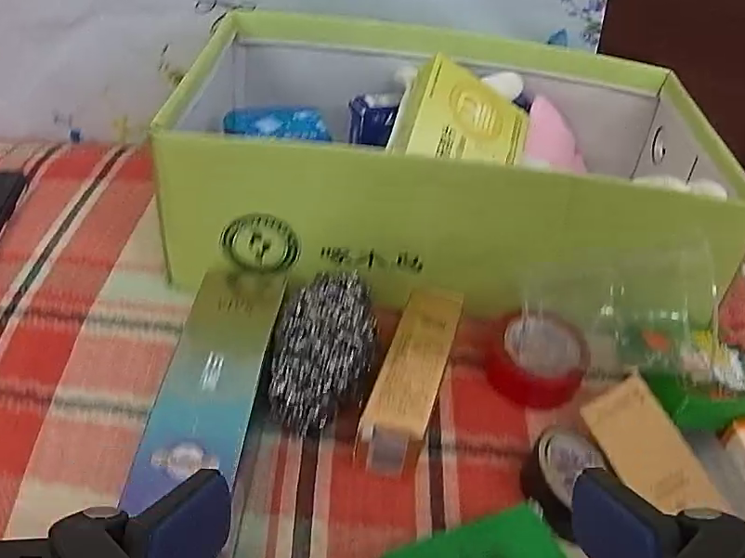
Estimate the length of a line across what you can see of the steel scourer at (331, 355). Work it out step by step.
True size: about 4.1 cm
Edges: (272, 341), (373, 366)
Apparent size = sqrt((373 - 272)^2 + (366 - 341)^2) = 104 px
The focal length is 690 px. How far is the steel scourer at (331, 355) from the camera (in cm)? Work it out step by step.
Depth = focal length * true size / apparent size = 690 * 4.1 / 104 = 27.2 cm
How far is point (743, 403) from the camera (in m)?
0.286
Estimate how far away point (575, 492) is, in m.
0.137
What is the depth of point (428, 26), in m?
0.395
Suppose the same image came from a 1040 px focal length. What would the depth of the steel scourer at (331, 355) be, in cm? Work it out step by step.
Depth = focal length * true size / apparent size = 1040 * 4.1 / 104 = 41.0 cm
